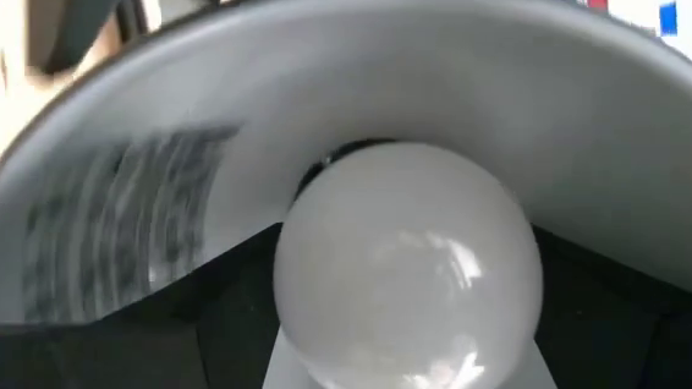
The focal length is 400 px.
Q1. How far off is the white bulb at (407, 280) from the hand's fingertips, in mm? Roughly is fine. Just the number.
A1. 33

